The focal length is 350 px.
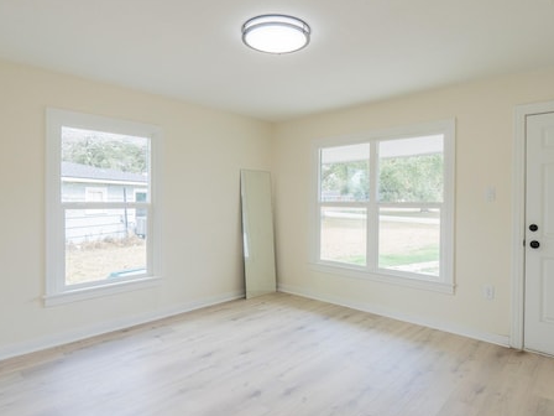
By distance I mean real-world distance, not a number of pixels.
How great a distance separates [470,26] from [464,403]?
249 cm

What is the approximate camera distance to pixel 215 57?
290 centimetres

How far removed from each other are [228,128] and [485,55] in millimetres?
3080

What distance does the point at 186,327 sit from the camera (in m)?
3.77

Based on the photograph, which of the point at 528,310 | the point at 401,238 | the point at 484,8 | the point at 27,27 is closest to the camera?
the point at 484,8

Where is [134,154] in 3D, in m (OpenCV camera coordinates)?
(-1.56, -0.59, 3.93)

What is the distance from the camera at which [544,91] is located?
2966 millimetres

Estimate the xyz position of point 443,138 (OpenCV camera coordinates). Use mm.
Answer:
(1746, -735, 3626)

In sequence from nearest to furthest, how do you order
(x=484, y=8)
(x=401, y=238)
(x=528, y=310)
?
(x=484, y=8)
(x=528, y=310)
(x=401, y=238)

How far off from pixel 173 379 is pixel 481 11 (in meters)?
3.24

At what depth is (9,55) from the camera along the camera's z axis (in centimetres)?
294

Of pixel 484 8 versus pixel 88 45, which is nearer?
pixel 484 8

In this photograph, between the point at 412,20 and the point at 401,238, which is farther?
the point at 401,238

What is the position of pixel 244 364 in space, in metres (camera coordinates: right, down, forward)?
(-0.26, 1.26, 2.91)

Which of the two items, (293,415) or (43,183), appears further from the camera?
(43,183)

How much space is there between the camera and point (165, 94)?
4.00m

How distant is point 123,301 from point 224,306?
1.21 metres

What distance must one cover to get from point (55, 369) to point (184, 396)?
1.19 metres

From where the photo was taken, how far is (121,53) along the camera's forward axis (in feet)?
9.43

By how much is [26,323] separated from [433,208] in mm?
4023

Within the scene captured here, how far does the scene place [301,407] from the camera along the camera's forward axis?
90.9 inches

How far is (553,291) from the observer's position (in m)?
2.96

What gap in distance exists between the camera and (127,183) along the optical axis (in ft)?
12.7
